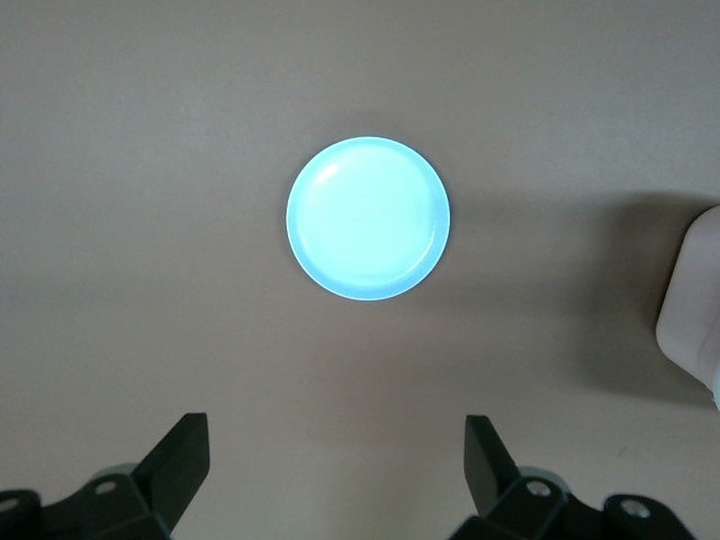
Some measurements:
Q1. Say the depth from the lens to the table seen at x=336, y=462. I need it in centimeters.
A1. 58.7cm.

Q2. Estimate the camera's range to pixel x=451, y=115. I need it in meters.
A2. 0.486m.

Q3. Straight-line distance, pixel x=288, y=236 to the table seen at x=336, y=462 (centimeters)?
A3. 31.2cm.

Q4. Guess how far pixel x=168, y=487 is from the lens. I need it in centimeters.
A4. 12.1cm.

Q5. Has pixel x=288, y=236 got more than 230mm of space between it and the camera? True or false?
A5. True.

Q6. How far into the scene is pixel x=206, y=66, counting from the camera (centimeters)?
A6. 47.8cm.

